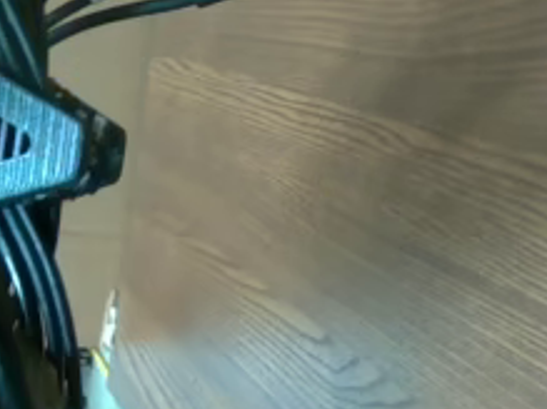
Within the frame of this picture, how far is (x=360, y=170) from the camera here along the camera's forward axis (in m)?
0.567

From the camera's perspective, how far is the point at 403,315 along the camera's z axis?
0.519 metres

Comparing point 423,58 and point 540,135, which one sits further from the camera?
point 423,58

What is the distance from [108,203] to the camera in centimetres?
100.4

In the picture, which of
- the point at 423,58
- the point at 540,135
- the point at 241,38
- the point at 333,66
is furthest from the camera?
the point at 241,38

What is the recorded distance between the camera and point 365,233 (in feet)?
1.837

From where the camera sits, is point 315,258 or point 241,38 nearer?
point 315,258

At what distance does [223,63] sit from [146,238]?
0.254 metres

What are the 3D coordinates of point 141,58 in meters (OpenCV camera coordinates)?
(-0.160, -0.176, 0.970)

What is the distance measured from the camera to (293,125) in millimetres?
655

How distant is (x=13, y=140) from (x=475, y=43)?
0.336m

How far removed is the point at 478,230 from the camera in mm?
465

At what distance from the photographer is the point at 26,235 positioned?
0.221 m

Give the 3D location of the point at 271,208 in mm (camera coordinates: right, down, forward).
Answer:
(-3, 3, 677)

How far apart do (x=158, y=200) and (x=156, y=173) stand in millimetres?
35

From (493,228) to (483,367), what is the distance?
0.254 ft

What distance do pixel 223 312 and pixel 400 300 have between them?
0.860 ft

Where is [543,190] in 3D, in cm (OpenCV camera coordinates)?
(13.8, -0.7, 42.4)

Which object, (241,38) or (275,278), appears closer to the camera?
(275,278)

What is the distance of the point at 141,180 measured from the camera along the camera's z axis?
37.95 inches

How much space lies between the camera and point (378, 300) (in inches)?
21.30

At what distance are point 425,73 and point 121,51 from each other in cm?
53.1

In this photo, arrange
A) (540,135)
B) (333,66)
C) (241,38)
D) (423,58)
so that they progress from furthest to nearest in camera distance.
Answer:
(241,38) → (333,66) → (423,58) → (540,135)
